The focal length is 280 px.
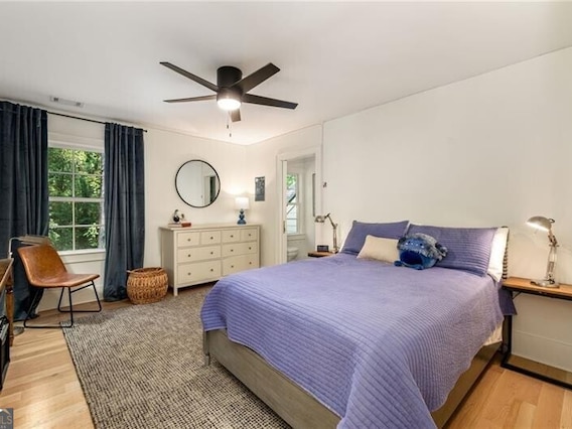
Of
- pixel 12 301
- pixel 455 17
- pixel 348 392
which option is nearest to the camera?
pixel 348 392

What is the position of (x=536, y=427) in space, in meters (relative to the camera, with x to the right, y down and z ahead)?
(1.36, 1.16, 1.60)

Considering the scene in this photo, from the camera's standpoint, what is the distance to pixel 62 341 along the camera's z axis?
2398mm

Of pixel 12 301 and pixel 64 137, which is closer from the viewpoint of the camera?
pixel 12 301

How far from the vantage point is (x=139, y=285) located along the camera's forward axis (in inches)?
131

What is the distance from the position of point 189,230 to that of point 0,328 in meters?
2.13

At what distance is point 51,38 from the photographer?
1.88 metres

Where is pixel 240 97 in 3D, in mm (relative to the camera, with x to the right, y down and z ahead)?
(-374, -946, 2248)

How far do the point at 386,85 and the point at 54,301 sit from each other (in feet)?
14.3

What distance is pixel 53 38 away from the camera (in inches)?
74.1

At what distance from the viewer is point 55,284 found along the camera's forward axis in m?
2.61

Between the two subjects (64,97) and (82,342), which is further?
(64,97)

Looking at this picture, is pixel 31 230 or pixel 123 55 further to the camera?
pixel 31 230

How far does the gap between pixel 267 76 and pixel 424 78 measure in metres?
1.54

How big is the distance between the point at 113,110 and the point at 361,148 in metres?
3.00

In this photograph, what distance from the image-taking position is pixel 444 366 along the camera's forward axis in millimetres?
1344

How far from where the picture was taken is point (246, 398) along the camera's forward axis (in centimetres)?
174

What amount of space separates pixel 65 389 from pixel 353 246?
2609 millimetres

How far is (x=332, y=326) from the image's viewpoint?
1.27 meters

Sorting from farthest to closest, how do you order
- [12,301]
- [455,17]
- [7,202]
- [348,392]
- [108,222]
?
[108,222] > [7,202] > [12,301] > [455,17] > [348,392]

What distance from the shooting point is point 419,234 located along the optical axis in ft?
8.19

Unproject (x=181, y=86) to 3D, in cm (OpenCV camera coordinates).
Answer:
(-100, -123, 264)

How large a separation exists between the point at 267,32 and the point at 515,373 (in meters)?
3.00
